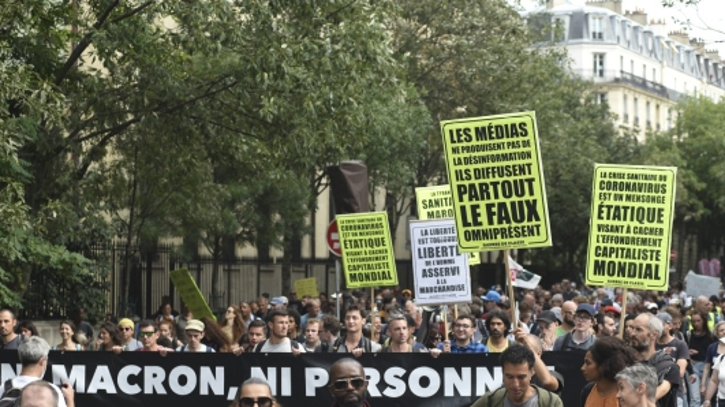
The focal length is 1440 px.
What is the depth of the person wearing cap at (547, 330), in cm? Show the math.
Endpoints: (546, 310), (551, 350)
Physical size ≈ 39.8 cm
Size in pixels = √((551 − 546)² + (350 − 310)²) = 40 px
Depth = focal length × physical size ÷ size in pixels = 1440 × 39.8 ÷ 40 = 1432.8 cm
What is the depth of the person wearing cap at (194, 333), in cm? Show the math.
Endpoints: (177, 350), (214, 350)
Physical size ≈ 31.5 cm
Size in pixels = 214 − 177 = 37 px
Depth = focal length × physical size ÷ size in pixels = 1440 × 31.5 ÷ 37 = 1225.9 cm
